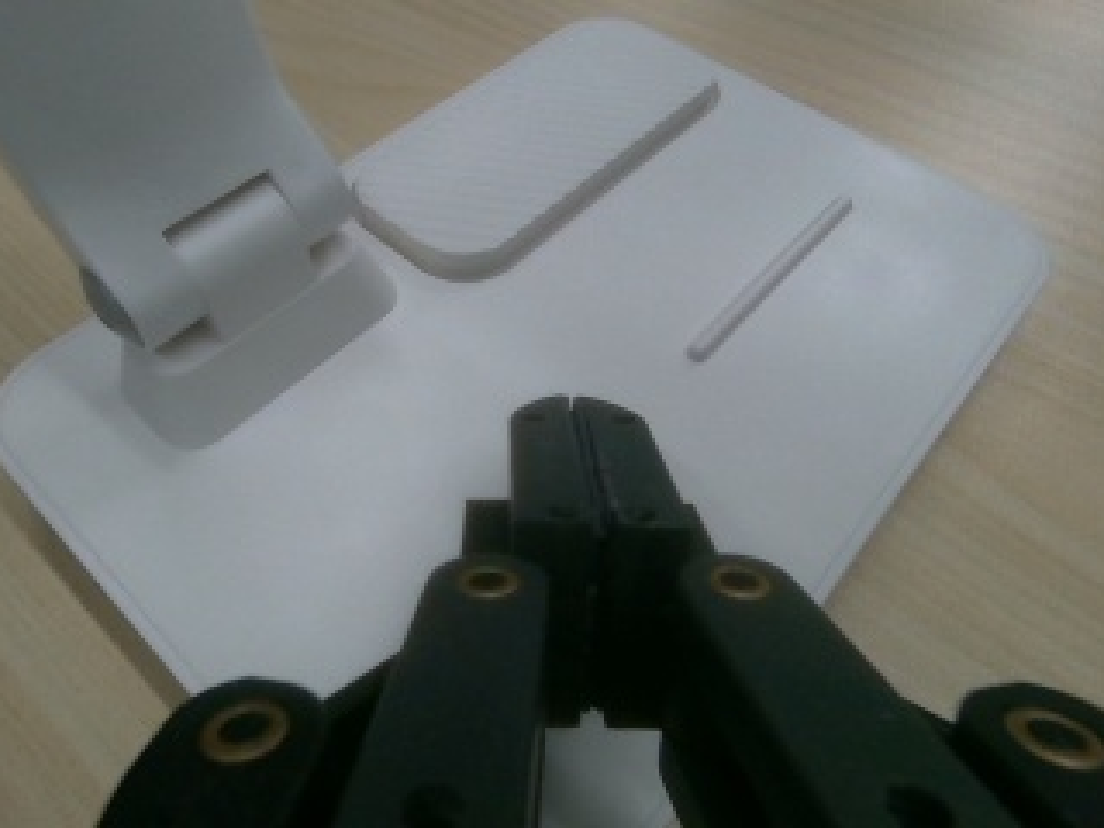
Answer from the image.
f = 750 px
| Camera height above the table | 117 millimeters |
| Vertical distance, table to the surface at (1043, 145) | 0 millimeters |
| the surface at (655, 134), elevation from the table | 19 millimeters |
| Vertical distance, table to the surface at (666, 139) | 17 millimeters |
